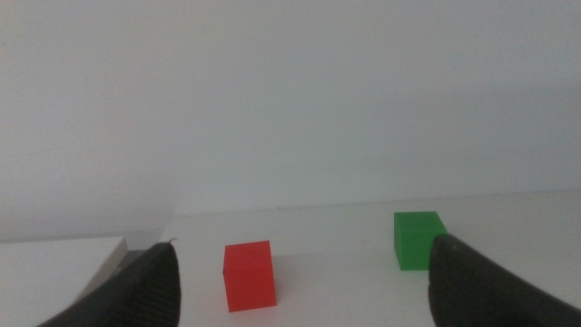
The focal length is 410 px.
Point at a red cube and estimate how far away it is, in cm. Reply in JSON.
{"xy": [249, 276], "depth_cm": 41.9}
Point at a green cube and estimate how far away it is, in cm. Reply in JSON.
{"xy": [418, 226], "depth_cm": 47.5}
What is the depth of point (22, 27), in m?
0.56
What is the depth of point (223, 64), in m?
0.58
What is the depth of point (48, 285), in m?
0.49
